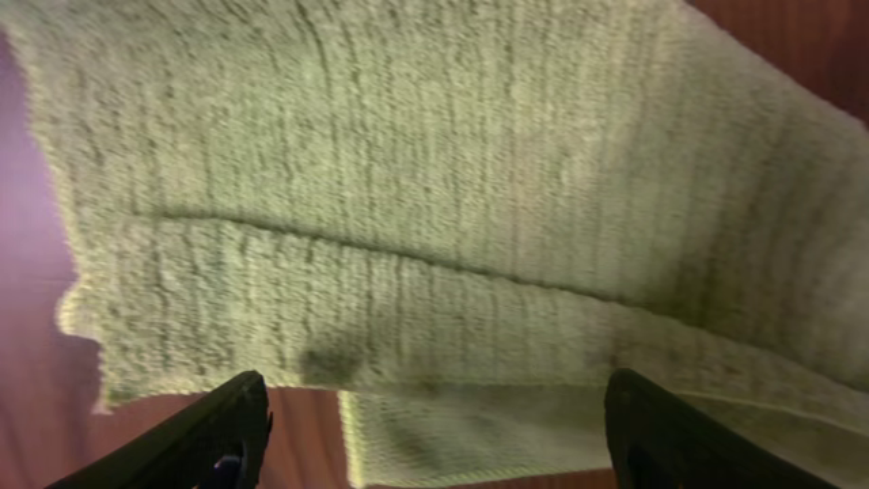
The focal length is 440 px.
- Relative to the gripper, where exactly is the cloth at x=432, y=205: left/right, above/below, ahead/behind? Measure in centimetres. Round it.
- 0 cm to the right; 3 cm up; 5 cm forward
